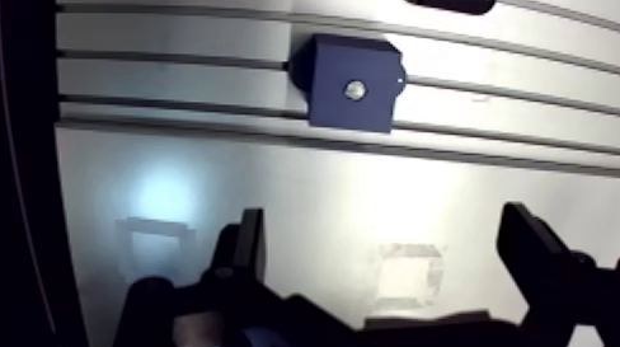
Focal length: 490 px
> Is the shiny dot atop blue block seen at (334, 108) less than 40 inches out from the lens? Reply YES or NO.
YES
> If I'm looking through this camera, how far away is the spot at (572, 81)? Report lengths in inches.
19.3 inches
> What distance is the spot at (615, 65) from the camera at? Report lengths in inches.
19.0 inches
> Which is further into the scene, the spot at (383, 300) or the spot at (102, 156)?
the spot at (383, 300)
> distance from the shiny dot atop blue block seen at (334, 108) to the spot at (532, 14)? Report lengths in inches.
9.6 inches
